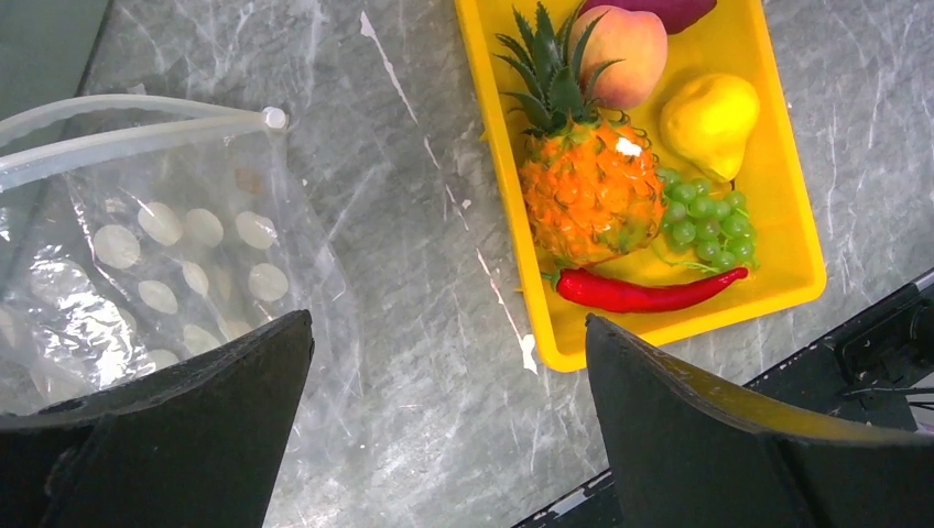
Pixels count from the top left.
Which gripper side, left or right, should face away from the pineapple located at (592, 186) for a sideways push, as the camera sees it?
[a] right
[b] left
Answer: [b]
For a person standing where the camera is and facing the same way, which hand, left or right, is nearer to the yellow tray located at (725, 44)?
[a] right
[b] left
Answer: [a]
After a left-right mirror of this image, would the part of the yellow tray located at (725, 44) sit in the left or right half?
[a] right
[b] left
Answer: [b]
